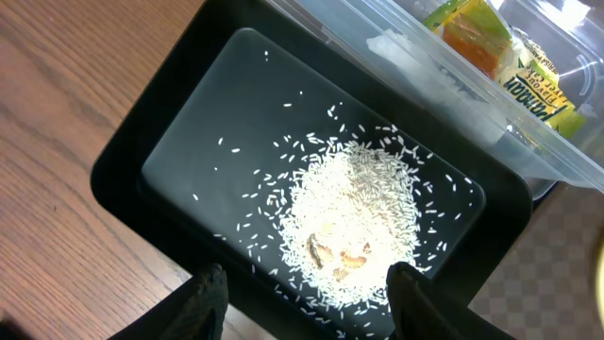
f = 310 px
Relative to my fingers, the black tray at (248, 84) is on my left.
Pointing the TCP at the black tray at (248, 84) means moving it in the image up.
The scene depth at the black tray at (248, 84) is 25cm.
